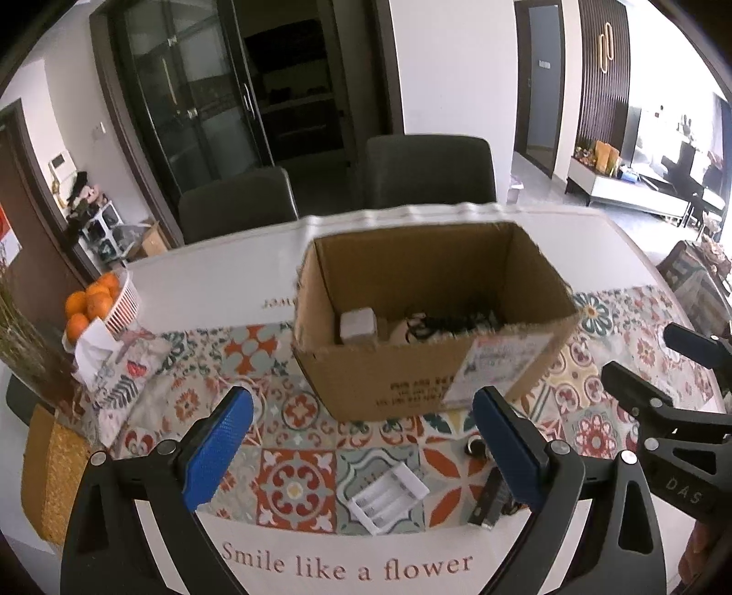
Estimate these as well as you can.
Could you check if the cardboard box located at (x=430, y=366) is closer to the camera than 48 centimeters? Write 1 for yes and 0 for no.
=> 1
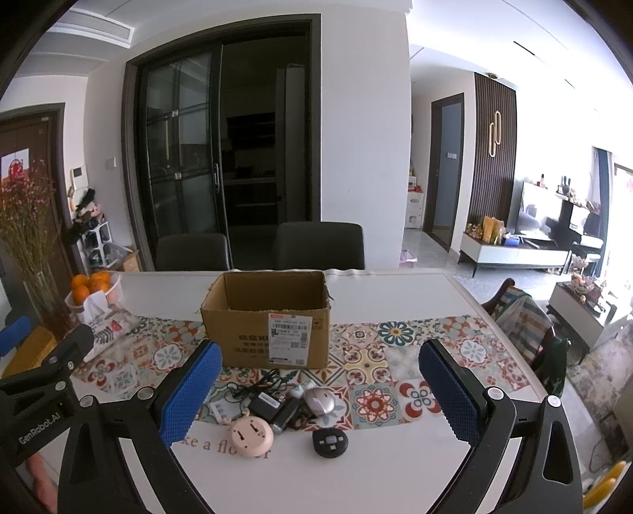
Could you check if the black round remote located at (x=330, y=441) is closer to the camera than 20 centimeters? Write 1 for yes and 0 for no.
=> 0
